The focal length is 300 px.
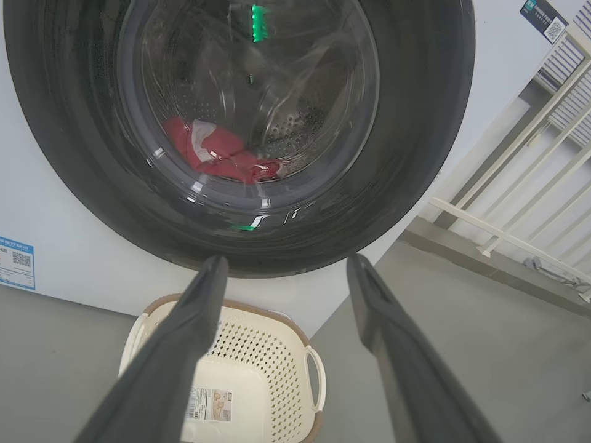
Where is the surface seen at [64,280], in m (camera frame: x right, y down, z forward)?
(-0.390, 0.101, 0.489)

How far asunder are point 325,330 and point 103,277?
0.523 meters

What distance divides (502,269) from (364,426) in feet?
4.153

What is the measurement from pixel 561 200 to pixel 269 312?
1.568m

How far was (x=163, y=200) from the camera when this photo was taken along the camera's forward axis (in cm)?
37.6

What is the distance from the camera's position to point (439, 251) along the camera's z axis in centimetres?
147.2

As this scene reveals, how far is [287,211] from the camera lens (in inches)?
16.88

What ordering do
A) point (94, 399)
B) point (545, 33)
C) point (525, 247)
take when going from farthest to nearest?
point (525, 247) > point (94, 399) > point (545, 33)

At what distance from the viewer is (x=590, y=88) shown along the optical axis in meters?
1.084

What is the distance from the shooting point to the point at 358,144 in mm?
381

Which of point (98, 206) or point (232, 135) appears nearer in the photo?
point (98, 206)

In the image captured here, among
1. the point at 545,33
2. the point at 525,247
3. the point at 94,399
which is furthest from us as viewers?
the point at 525,247

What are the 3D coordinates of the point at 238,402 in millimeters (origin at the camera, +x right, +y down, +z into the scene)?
(-102, 323, 537)

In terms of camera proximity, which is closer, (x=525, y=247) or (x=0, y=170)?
(x=0, y=170)

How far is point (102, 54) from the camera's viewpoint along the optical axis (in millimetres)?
293

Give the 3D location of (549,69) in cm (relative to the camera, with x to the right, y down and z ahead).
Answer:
(90.5, -54.3, 104.2)

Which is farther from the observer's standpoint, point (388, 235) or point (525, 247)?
point (525, 247)

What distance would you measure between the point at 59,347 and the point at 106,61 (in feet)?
1.503

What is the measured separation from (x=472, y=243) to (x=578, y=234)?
0.509 metres

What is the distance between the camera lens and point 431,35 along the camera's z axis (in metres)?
0.295

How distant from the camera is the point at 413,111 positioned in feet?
1.118

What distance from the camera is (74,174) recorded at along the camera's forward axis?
338 millimetres

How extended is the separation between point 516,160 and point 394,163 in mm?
1248
